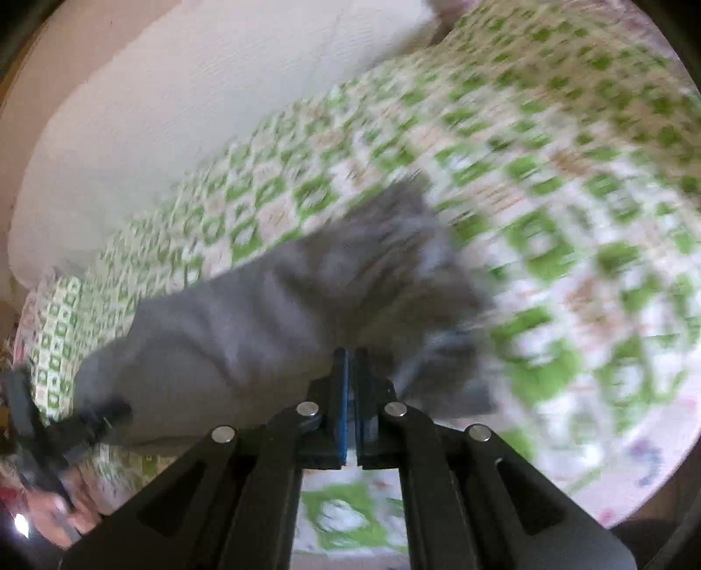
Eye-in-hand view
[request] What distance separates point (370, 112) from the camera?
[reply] Point (370, 112) appears at a camera distance of 279 millimetres.
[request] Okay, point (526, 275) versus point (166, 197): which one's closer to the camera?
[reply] Comparing how far point (526, 275) and point (166, 197) are from the camera, the nearer is point (526, 275).
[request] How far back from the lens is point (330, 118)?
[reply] The depth of point (330, 118) is 308 millimetres.
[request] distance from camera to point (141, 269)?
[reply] Relative to the camera, point (141, 269) sits at a depth of 326 millimetres.
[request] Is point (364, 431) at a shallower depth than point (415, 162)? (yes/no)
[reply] yes
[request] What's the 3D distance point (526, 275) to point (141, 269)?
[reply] The distance separating point (526, 275) and point (141, 269) is roughly 461 millimetres.
